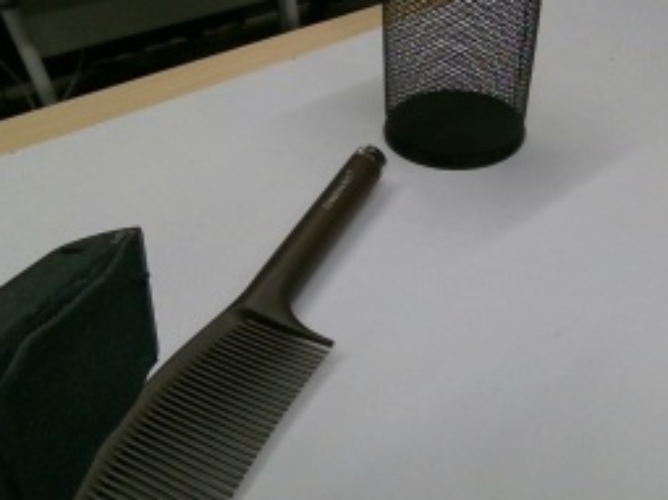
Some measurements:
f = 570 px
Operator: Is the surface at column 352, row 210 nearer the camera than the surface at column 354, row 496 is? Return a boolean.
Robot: false
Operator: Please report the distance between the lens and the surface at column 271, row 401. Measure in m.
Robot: around 0.204 m
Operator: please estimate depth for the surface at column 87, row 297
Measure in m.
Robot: around 0.080 m
